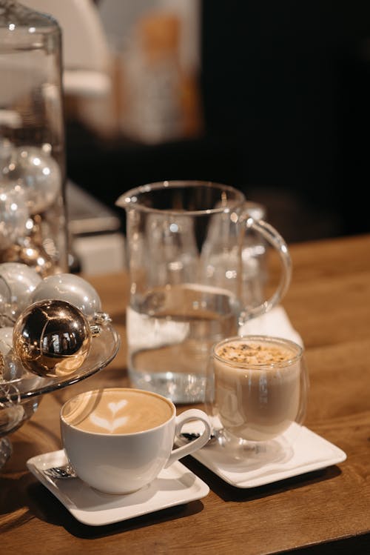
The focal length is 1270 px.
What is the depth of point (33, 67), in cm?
152.4
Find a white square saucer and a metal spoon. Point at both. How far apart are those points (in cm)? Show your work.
White square saucer: pixel (118, 504), depth ≈ 109.8 cm
Metal spoon: pixel (61, 471), depth ≈ 114.3 cm
Difference in the image plane ≈ 5.9 cm
Depth difference = 114.3 − 109.8 = 4.5 cm
Straight-line distance = √(difference in the image plane² + depth difference²) = √(5.9² + 4.5²) = 7.4 cm
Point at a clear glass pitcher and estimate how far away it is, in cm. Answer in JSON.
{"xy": [189, 281], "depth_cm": 144.1}
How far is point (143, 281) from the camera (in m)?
1.393
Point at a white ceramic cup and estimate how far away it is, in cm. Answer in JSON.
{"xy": [125, 448], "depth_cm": 108.1}
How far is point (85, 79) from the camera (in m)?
1.974
